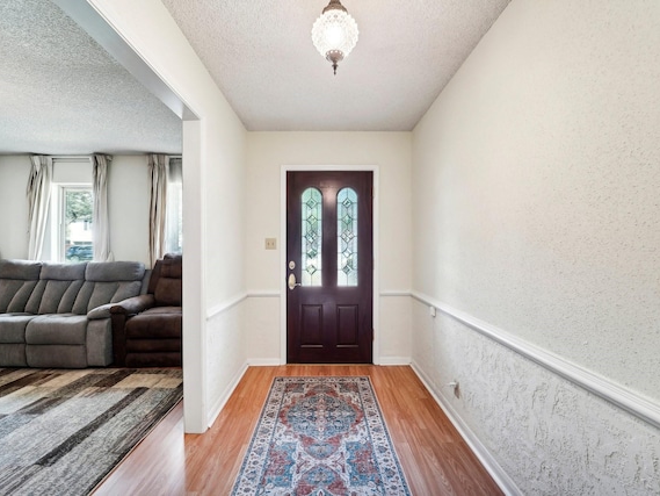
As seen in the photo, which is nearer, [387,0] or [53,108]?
[387,0]

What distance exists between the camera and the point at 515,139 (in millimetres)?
1653

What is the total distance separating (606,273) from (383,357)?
2.76 metres

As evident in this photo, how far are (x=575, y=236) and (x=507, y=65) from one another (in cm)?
103

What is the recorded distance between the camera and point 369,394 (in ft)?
9.44

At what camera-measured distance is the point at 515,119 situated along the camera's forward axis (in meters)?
1.65

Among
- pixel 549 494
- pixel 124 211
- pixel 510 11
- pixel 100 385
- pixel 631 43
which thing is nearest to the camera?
pixel 631 43

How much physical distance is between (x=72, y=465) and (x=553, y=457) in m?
2.52

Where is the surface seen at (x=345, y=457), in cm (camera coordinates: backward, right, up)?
(-201, 9, -127)

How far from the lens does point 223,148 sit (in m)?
2.79

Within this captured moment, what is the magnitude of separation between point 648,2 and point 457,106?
1446mm

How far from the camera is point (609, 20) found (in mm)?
1096

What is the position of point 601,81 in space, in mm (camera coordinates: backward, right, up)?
(-1130, 932, 569)

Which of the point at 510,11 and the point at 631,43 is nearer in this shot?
the point at 631,43

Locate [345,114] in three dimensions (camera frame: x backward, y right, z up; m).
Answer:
(-3.14, 0.14, 1.27)

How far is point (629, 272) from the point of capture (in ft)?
3.36

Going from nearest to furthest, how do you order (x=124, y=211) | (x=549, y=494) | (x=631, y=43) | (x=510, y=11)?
(x=631, y=43) < (x=549, y=494) < (x=510, y=11) < (x=124, y=211)

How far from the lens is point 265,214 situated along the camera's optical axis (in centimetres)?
362

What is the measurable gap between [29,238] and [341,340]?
4.55 metres

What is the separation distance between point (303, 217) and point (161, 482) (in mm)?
2533

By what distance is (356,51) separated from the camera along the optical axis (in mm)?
2142

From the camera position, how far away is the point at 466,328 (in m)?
2.20

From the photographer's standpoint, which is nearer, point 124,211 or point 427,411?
point 427,411
